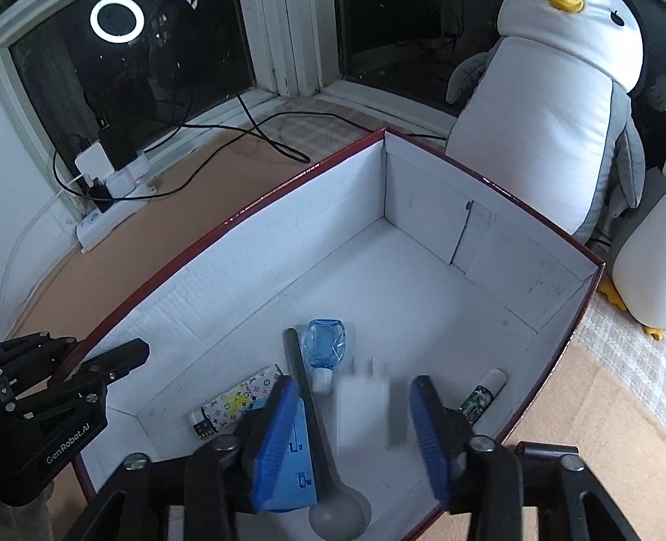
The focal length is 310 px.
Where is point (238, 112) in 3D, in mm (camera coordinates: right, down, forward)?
(-168, -282, 486)

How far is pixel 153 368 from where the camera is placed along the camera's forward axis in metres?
0.205

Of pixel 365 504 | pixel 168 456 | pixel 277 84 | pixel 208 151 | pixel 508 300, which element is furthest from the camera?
pixel 277 84

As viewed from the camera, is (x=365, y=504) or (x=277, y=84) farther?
(x=277, y=84)

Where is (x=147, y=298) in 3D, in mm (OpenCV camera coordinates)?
(-114, 14, 167)

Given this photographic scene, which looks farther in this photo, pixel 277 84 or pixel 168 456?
pixel 277 84

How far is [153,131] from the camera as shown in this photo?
429mm

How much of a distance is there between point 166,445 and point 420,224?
0.951 ft

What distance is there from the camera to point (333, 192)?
0.236 meters

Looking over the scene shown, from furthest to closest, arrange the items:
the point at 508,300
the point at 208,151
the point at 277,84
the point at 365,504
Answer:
the point at 277,84, the point at 208,151, the point at 508,300, the point at 365,504

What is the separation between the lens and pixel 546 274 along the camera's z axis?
0.186 meters

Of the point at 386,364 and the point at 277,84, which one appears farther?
the point at 277,84

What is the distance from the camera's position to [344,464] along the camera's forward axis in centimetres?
18.5

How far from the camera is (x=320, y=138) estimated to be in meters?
0.421

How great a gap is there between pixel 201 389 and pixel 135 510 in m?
0.196

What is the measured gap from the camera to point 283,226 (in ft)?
0.725

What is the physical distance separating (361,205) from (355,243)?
0.038 meters

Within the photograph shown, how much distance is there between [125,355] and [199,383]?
0.078 meters

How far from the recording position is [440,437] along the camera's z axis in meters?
0.072

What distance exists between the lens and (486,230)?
21.5 cm

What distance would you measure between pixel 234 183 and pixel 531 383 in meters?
0.374

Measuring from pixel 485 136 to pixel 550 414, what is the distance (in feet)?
0.800

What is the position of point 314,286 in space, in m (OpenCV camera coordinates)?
(-0.016, 0.014, 0.270)
